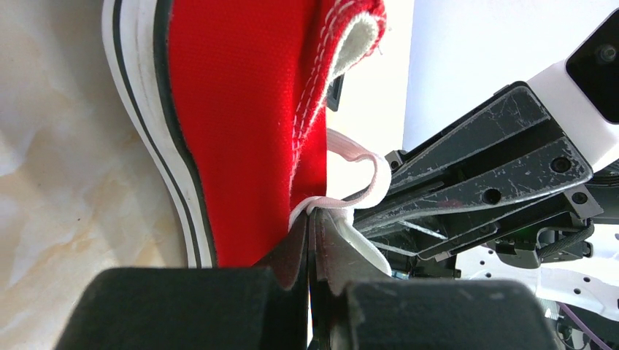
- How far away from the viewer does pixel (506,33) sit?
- ~23.1 inches.
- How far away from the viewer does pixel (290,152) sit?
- ~3.5 inches.
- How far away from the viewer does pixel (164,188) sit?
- ~5.4 inches.
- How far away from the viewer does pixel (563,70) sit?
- ~6.3 inches.
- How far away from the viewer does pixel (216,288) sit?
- ~1.4 inches.
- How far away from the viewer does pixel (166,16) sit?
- ~2.9 inches.
